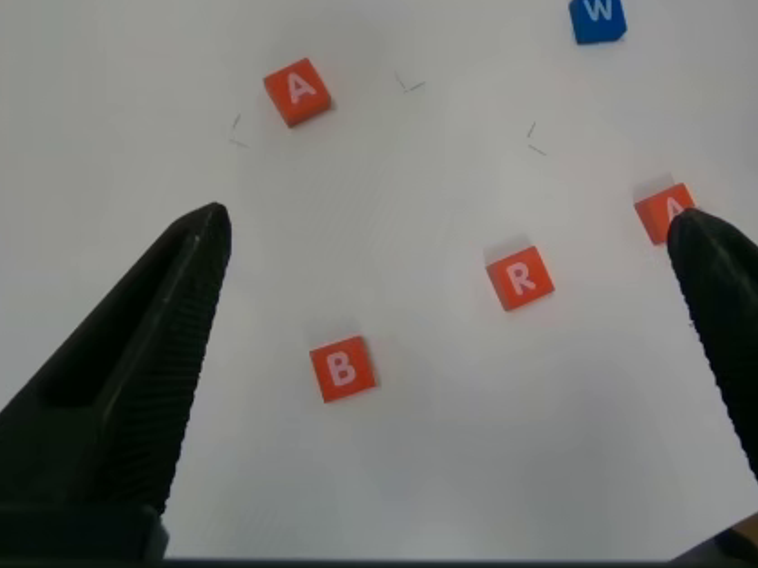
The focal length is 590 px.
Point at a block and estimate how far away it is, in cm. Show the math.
Position in the image: (299, 94)
Edge pixels: (286, 67), (311, 117)
Size in pixels = sqrt((311 - 286)^2 + (117 - 67)^2) = 56 px
True size: about 3.3 cm
Depth = focal length * true size / size in pixels = 590 * 3.3 / 56 = 34.8 cm
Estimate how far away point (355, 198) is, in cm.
35.3
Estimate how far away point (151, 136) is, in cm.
34.2
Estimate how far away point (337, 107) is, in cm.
36.1
